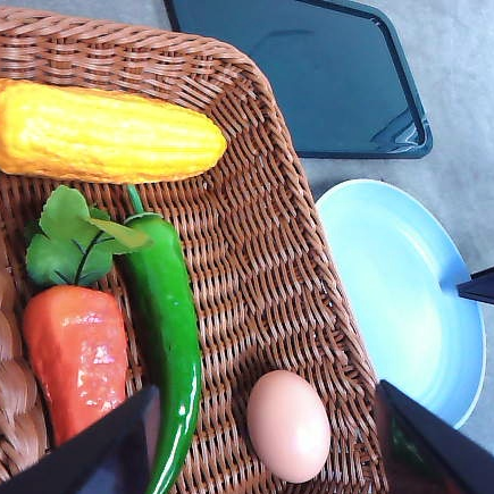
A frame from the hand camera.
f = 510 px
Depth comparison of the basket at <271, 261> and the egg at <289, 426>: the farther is the basket.
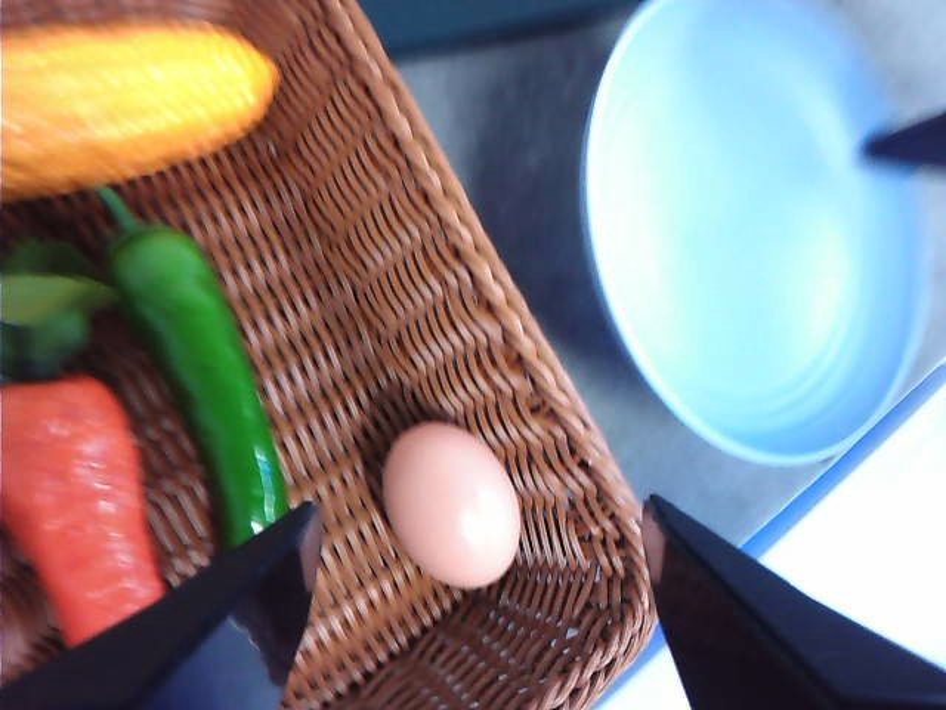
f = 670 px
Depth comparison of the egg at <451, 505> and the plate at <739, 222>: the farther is the plate.
